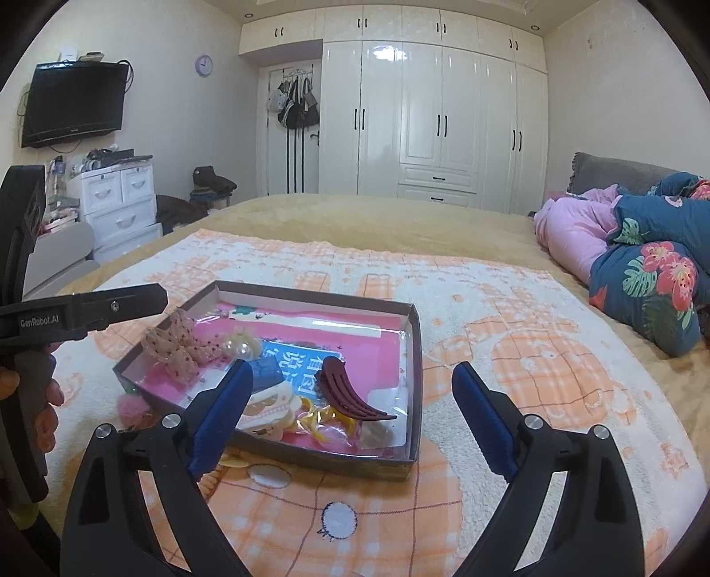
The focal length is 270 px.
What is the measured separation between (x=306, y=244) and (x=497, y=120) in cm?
255.0

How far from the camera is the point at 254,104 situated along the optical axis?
266.1 centimetres

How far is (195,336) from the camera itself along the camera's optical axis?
0.286 m

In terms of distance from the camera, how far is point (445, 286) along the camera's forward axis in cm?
47.3

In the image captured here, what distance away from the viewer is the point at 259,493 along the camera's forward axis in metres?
0.154

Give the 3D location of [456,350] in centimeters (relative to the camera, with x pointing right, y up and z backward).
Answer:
(12.9, -7.2, -31.5)

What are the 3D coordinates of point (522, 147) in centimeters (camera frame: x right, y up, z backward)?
(169.8, 143.9, -204.1)

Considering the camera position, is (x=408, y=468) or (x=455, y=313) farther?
(x=455, y=313)

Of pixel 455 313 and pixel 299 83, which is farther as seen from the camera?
pixel 299 83

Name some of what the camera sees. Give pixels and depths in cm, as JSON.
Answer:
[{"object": "shallow brown box", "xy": [415, 351], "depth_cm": 28.0}]

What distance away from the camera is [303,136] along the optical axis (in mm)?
2846

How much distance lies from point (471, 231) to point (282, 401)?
0.965 metres

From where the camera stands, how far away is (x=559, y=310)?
40.4 cm

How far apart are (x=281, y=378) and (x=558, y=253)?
32.99 inches

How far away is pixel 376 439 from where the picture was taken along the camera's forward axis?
0.195 m

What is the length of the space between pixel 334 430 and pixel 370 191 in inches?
102.62

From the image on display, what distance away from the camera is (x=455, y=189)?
239.3cm

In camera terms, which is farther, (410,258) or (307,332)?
(410,258)
